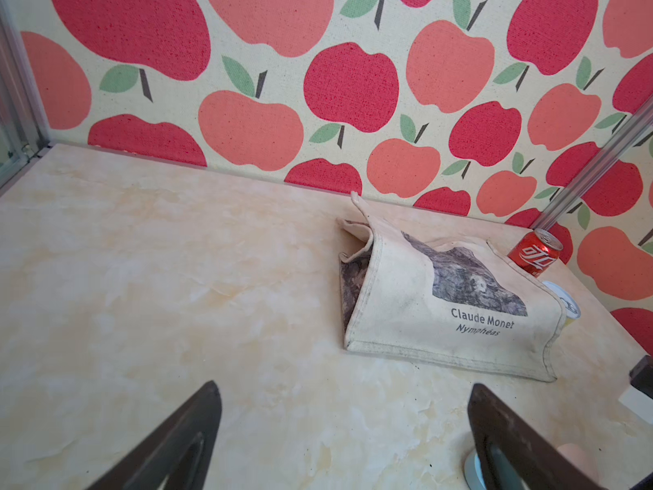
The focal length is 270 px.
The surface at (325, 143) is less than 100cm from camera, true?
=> yes
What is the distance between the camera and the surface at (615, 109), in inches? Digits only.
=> 24
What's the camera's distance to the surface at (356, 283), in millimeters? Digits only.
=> 389
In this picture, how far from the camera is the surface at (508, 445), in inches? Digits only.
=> 3
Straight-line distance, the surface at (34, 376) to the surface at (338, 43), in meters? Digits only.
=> 0.54
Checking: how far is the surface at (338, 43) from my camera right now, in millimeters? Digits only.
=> 460
